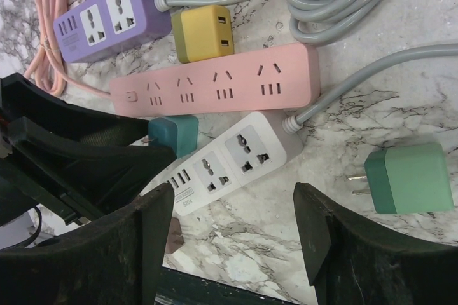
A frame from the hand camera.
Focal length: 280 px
how far do the fingers have to go forward to get to the pink plug adapter at 266,79
Give it in inches. Digits only.
3.6
Need to know: does aligning with the pink plug adapter at 266,79 require a leftward move of the jaws? Write 1 for yes and 0 for no.
0
How far in front of the tool tip does the small teal square plug at 172,129 sit along the approach axis, ignoring sideways offset? Give it in inches. Digits only.
4.0
How far does the TCP still need to travel forward to reach the level of the white power strip at 255,147? Give it in inches. Digits only.
2.6
For alignment with the small teal square plug at 172,129, what lateral step should the arm take? Give it in inches. Digits only. Count right as positive.
-2.4
